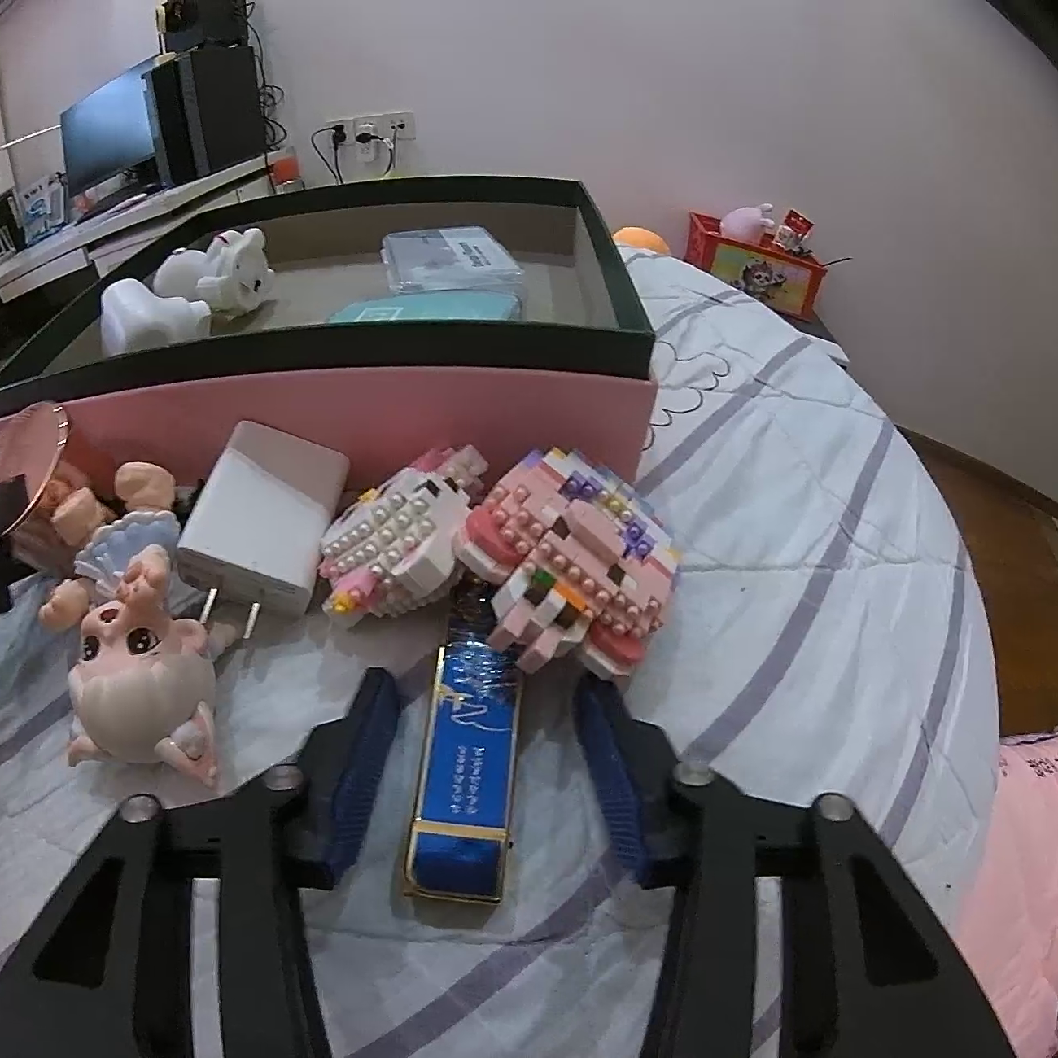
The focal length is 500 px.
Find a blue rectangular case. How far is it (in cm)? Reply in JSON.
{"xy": [469, 774], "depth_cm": 9.6}
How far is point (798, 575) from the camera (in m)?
0.137
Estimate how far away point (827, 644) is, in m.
0.121
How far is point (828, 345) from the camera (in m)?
0.885
